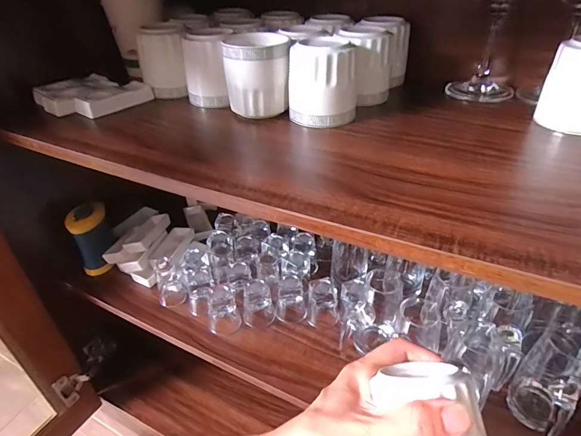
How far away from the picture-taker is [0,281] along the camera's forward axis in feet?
1.50

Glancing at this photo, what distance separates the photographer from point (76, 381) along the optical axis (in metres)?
0.57

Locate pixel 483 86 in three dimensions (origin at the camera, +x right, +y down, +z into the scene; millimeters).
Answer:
(214, -146, 417)

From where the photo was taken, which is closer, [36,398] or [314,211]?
[314,211]

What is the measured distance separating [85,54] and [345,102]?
1.690 ft

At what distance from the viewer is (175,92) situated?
1.377ft

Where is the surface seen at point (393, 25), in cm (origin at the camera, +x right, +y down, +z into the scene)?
(11.4, -21.1, 41.3)

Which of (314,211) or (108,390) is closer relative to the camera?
(314,211)

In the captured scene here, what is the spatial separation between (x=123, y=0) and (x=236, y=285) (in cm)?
36.4

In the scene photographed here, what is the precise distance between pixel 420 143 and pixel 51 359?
0.55 metres

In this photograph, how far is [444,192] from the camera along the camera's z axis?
251mm

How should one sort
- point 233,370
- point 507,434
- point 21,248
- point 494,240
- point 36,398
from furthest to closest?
point 36,398 → point 21,248 → point 233,370 → point 507,434 → point 494,240

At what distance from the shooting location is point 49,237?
617 mm

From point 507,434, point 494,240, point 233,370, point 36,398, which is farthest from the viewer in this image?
point 36,398

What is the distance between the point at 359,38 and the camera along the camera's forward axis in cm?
36.6

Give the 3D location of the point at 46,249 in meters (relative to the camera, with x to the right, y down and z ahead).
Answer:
(-0.408, 0.053, 0.628)

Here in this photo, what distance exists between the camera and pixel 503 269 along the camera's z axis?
192 millimetres

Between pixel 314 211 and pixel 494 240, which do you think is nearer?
pixel 494 240

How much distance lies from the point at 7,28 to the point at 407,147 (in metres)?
0.51

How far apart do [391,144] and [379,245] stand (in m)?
0.13

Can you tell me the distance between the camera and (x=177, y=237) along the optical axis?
54.0 centimetres

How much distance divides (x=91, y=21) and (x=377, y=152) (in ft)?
1.92

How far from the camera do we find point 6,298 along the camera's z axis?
1.527ft
